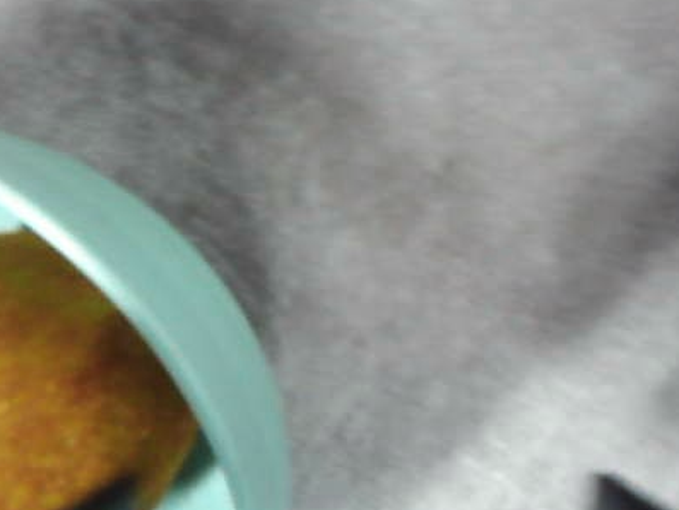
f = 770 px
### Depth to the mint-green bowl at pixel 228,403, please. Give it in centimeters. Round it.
about 10 centimeters

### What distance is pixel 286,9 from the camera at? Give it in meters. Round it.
about 0.13 meters

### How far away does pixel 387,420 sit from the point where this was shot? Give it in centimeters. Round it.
about 15 centimeters

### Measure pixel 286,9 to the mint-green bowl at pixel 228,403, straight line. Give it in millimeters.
about 70 millimeters

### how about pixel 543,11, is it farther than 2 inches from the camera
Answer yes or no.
yes

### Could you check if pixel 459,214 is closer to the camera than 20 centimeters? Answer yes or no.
yes

